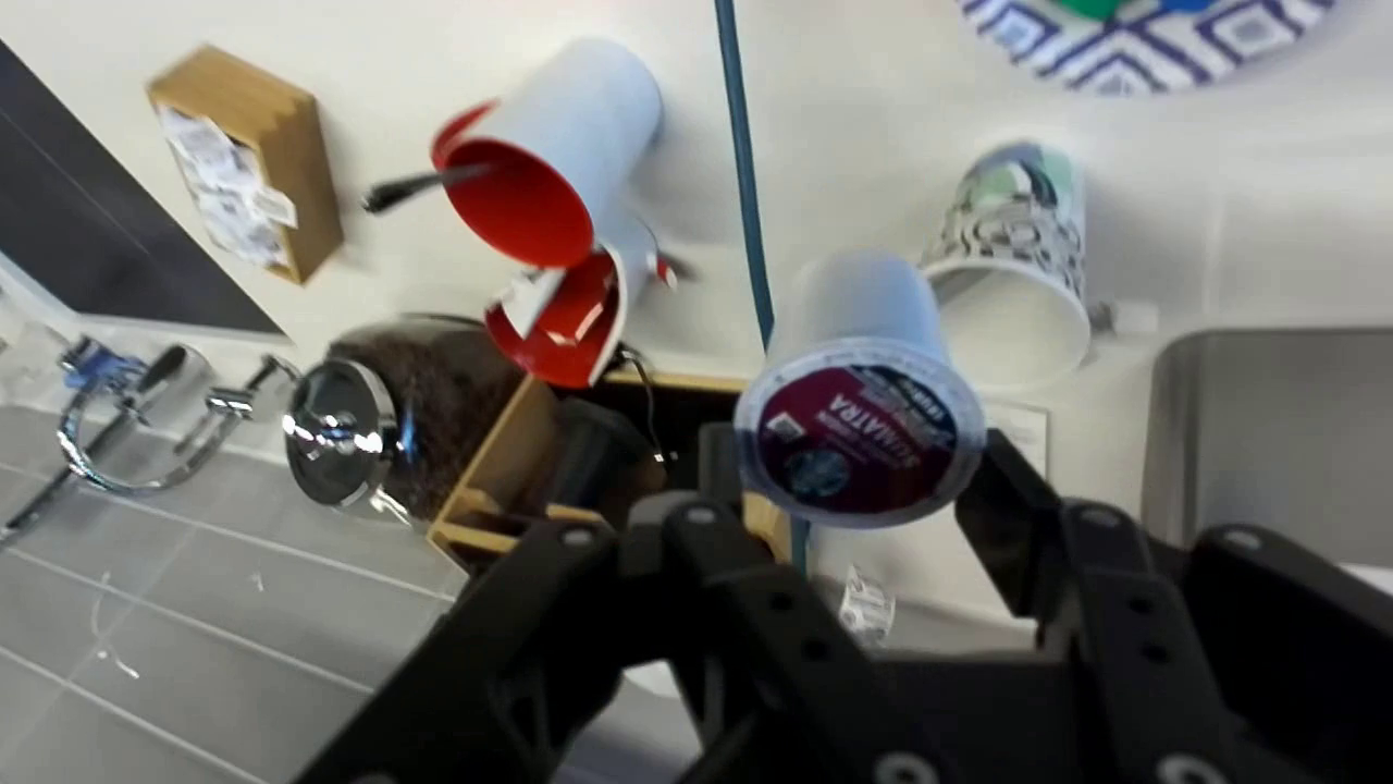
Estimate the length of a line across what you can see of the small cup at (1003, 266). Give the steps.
True size ≈ 12.3 cm
Edge pixels: (998, 148), (1010, 389)
Size in pixels = √((1010 - 998)² + (389 - 148)²) = 241 px
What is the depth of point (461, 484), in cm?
69.3
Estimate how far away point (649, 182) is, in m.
0.533
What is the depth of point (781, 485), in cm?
15.9
